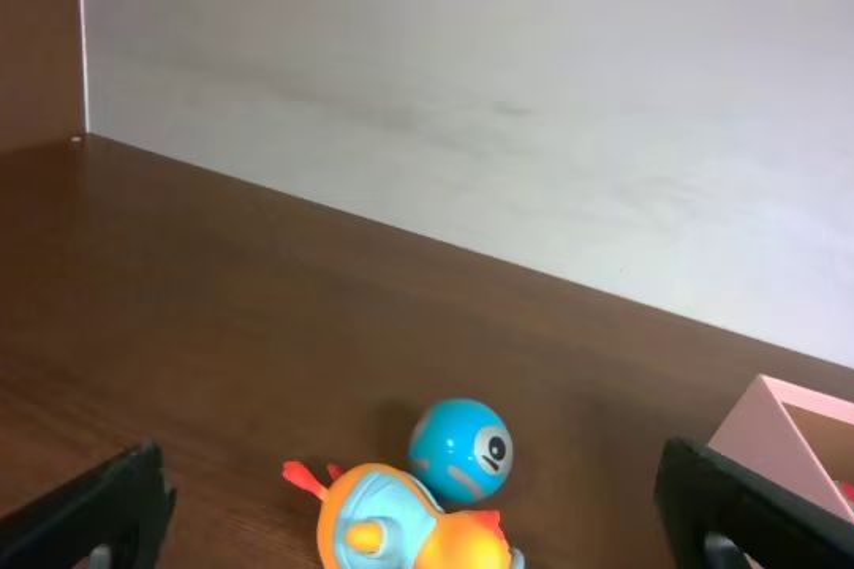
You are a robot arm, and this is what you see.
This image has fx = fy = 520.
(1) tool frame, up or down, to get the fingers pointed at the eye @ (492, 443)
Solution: down
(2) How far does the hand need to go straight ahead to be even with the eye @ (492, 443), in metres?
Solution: 0.142
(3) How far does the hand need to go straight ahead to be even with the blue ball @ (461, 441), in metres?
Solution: 0.140
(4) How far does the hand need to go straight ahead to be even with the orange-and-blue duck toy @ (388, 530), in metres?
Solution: 0.082
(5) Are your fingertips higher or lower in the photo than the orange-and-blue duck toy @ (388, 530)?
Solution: higher
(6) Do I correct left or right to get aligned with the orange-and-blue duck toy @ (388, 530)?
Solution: left
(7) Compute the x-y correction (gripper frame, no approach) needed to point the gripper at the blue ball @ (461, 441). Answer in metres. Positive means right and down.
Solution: 0.023, 0.124
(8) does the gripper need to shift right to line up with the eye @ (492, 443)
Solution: yes
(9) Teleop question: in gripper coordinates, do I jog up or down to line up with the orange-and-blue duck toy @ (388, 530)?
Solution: down
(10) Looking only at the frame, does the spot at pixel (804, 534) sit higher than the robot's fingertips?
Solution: no
